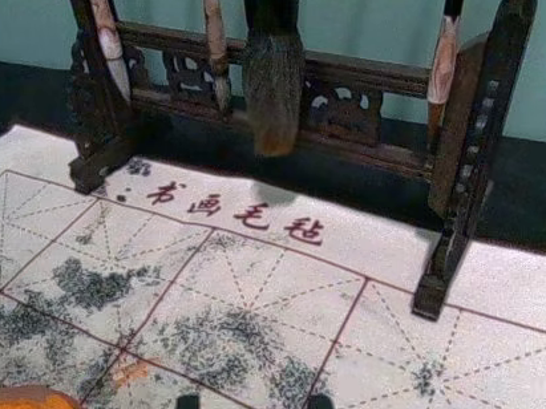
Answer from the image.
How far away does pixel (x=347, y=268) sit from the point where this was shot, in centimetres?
29.7 centimetres.
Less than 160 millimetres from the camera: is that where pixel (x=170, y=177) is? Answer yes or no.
No.
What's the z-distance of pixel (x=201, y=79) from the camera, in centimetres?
32.2 centimetres.
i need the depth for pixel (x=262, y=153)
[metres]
0.293 metres.
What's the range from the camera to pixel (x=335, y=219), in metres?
0.328 metres.
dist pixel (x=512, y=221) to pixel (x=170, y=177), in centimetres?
22.5 centimetres.
